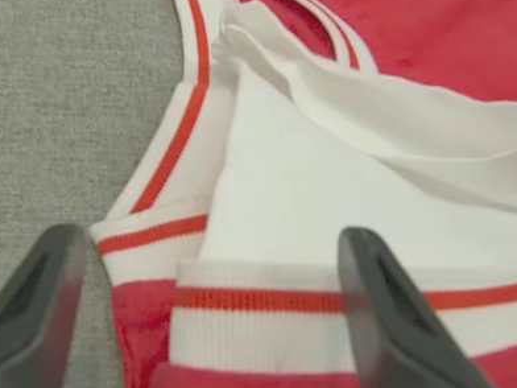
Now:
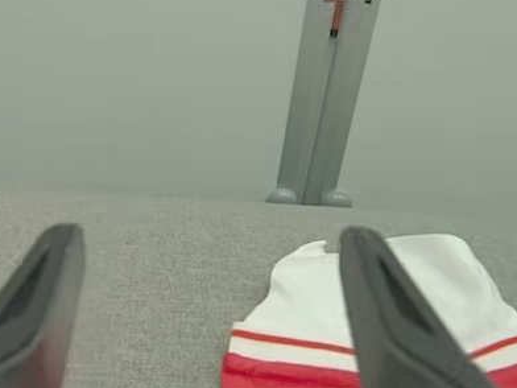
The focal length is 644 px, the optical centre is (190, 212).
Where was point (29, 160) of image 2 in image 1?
out of view
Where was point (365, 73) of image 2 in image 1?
out of view
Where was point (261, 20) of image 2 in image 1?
out of view
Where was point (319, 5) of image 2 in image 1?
out of view
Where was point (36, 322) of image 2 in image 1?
on the gripper
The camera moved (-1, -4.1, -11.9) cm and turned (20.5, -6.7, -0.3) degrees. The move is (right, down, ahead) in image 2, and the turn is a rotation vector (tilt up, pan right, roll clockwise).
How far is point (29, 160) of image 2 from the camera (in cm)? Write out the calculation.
Same point in image 1: out of view, so can't triangulate
Depth: about 77.0 cm
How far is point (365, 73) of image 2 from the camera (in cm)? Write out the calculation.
Same point in image 1: out of view, so can't triangulate
Depth: about 73.6 cm
